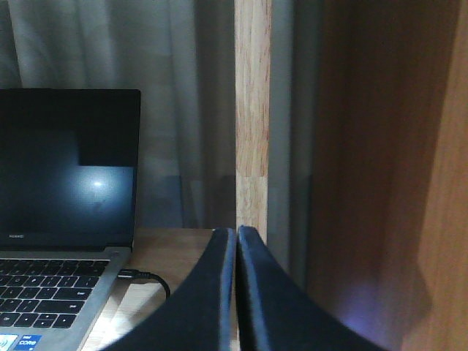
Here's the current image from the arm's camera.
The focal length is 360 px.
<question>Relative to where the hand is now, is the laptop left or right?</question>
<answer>left</answer>
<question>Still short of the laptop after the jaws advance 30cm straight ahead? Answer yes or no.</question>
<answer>yes</answer>
